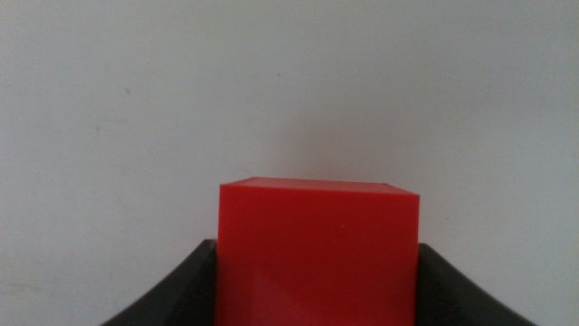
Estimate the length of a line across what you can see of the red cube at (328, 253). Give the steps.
True span ≈ 5.2 cm
Edges: (217, 251), (417, 255)
Apparent span = √((417 − 217)² + (255 − 251)²) = 200 px
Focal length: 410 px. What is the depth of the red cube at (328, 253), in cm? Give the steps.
Distance = focal length × true span ÷ apparent span = 410 × 5.2 ÷ 200 = 10.7 cm
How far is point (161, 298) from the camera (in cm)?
8.3
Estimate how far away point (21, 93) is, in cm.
18.0
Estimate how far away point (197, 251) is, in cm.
10.7
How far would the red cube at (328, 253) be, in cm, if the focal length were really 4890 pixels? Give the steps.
Distance = focal length × true span ÷ apparent span = 4890 × 5.2 ÷ 200 = 127.1 cm
